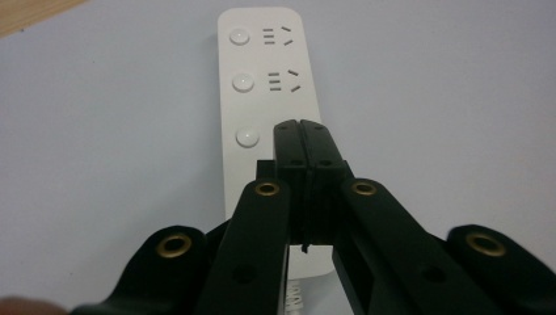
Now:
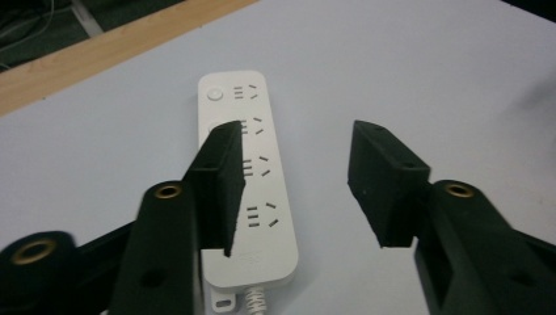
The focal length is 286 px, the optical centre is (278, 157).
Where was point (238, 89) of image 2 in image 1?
[267, 32]
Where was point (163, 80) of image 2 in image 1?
[171, 15]
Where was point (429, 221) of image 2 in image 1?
on the gripper
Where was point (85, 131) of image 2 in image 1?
[78, 76]
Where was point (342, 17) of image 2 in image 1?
out of view
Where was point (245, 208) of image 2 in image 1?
hidden
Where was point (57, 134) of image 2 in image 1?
[43, 78]
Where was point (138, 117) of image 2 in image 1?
[142, 61]
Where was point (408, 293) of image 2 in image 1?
hidden
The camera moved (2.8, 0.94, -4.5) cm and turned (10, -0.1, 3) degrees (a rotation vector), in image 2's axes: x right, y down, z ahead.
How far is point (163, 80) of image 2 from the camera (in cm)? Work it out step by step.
In image 1: (171, 15)
Lens distortion: small
With the camera's turn undone = (171, 15) rotated by (-10, 0.1, -3) degrees = (173, 78)
Parallax in x = 173 − 163 = 10 px
Pixels from centre = 173 − 278 = -105 px
Depth = (focal length × move right − pixels from centre × move ahead) / parallax = (286 × 2.8 − (-105) × (-4.5)) / 10 = (800.8 − 472.5) / 10 = 328.3 / 10 = 32.8 cm
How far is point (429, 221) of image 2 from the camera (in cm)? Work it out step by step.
In image 1: it moves with the camera, so can't triangulate
Depth by eye ≈ 7.6 cm
